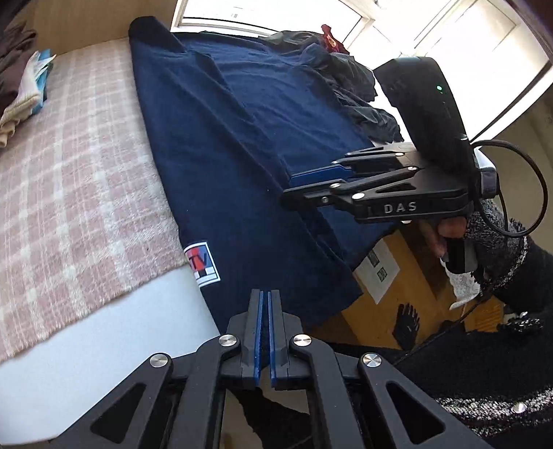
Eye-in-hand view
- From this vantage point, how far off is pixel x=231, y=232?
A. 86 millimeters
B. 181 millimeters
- B
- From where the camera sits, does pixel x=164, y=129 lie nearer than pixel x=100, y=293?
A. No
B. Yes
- A
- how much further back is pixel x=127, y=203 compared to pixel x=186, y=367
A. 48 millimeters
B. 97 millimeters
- B
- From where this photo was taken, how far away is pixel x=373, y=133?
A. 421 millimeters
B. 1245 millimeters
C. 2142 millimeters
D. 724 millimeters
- A
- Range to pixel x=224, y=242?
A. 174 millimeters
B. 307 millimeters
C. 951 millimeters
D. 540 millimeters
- A
